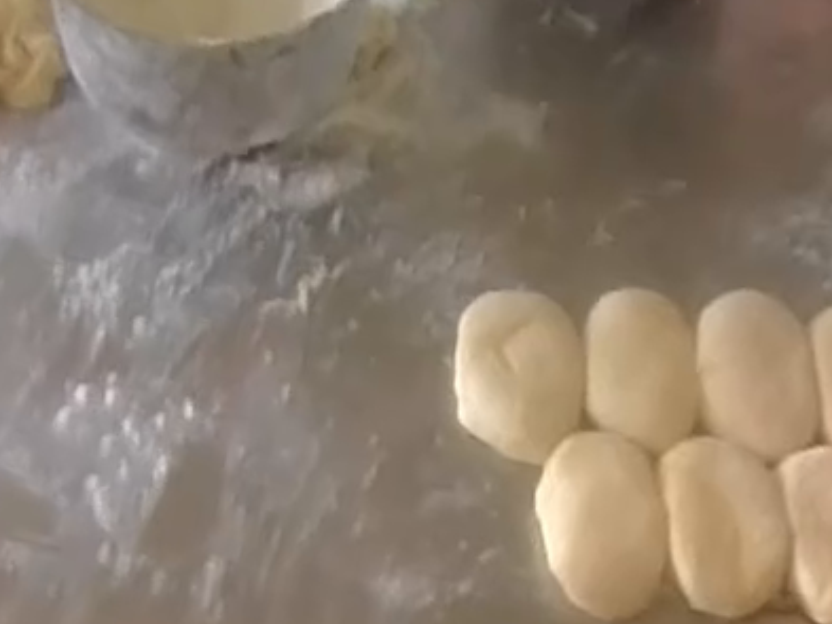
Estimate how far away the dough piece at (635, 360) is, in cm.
51.6
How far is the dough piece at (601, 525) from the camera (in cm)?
48.6
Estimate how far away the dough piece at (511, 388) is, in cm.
51.9
